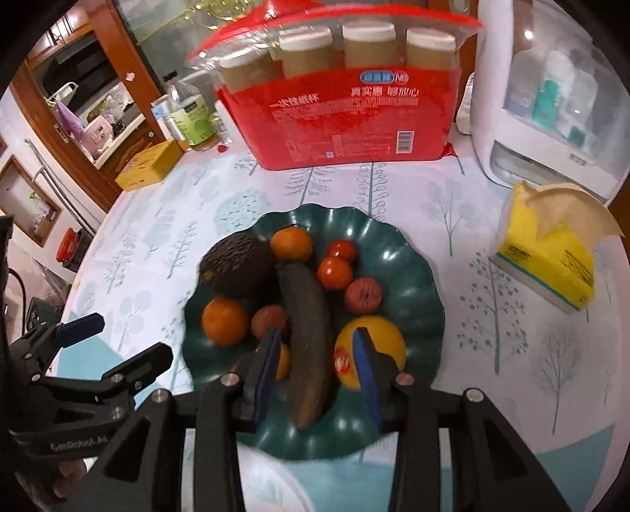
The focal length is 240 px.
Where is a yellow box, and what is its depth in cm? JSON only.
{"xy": [152, 164], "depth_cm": 37.9}
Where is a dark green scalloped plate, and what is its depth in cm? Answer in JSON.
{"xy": [412, 305], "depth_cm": 18.9}
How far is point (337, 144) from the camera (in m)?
0.275
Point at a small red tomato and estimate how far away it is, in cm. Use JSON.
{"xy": [333, 272], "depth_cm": 19.9}
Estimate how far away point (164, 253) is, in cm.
30.5
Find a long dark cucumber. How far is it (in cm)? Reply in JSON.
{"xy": [302, 292], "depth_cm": 19.2}
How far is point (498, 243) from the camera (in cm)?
19.3
